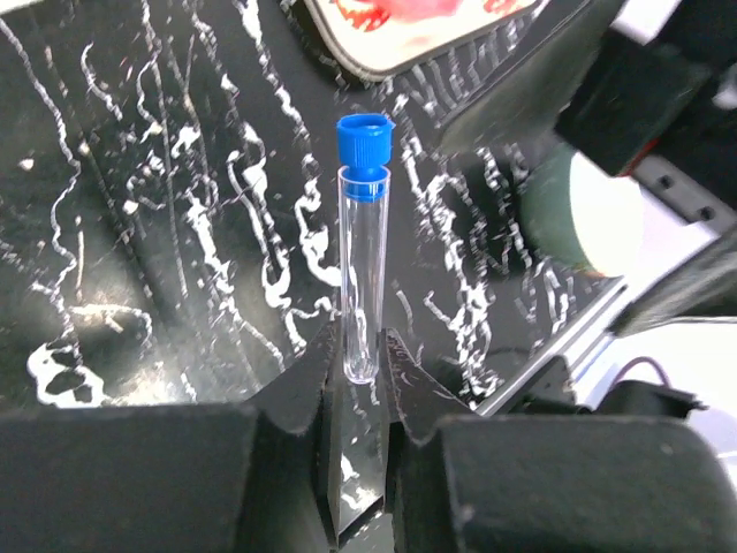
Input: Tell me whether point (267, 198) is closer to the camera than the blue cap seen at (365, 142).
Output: Nope.
